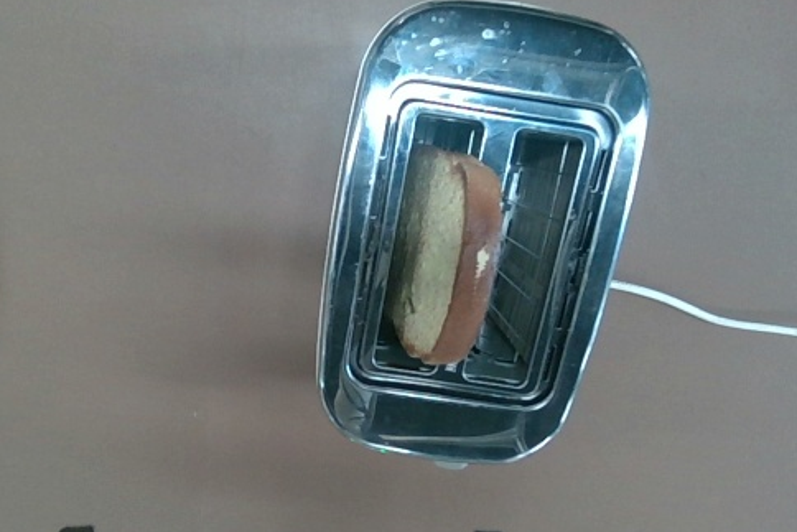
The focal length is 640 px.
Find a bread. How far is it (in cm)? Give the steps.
Location: (448, 233)
Opposite edges: (426, 363), (462, 155)
Size in the image = √((462 − 426)² + (363 − 155)²) = 211 px
Physical size ≈ 10.2 cm
Distance from the camera = focal length × physical size ÷ size in the image = 640 × 10.2 ÷ 211 = 30.9 cm
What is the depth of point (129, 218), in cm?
52.4
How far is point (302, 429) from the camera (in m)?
0.571
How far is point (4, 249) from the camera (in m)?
0.534
